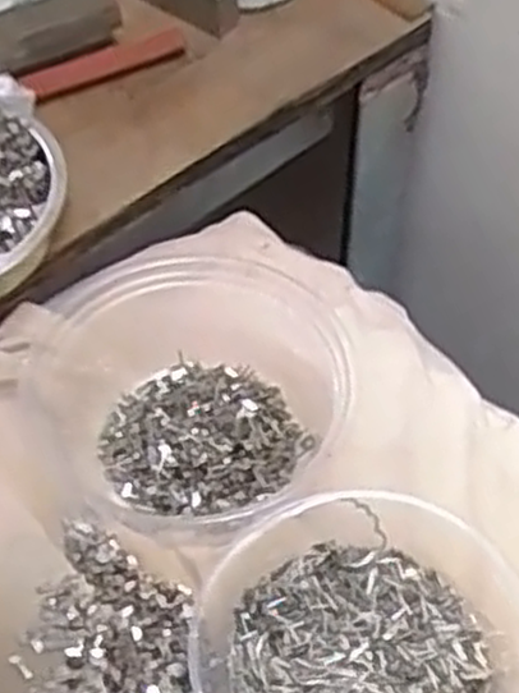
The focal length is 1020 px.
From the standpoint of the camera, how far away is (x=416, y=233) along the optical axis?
705 millimetres

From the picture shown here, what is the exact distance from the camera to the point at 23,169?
504 mm

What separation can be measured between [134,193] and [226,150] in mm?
59

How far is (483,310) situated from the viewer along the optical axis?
0.701 m

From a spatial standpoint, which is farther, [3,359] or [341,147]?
[341,147]

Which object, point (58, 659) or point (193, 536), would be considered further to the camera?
point (193, 536)

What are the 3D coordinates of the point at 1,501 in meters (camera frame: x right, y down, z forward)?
(-0.115, 0.069, 0.451)

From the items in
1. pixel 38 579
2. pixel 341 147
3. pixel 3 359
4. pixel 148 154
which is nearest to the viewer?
pixel 38 579

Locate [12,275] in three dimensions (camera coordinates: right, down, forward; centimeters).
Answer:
(-11.2, -3.1, 46.9)

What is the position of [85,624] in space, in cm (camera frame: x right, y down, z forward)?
(-7.1, 11.3, 40.4)

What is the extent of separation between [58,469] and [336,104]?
0.272 meters

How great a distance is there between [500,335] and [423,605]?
350 millimetres

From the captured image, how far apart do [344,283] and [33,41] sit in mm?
206

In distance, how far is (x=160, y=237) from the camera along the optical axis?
55.1 cm

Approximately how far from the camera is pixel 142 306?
0.473 metres

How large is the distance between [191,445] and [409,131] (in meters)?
0.287

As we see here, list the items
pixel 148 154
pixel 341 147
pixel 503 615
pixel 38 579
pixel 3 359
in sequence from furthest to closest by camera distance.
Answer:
1. pixel 341 147
2. pixel 148 154
3. pixel 3 359
4. pixel 38 579
5. pixel 503 615

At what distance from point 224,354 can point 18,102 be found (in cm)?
17.2

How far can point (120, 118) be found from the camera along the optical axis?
56.8 centimetres

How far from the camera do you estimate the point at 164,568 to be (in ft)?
1.408

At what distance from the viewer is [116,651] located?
0.394 metres

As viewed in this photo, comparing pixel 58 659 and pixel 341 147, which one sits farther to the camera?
pixel 341 147

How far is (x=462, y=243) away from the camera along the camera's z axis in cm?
68.6
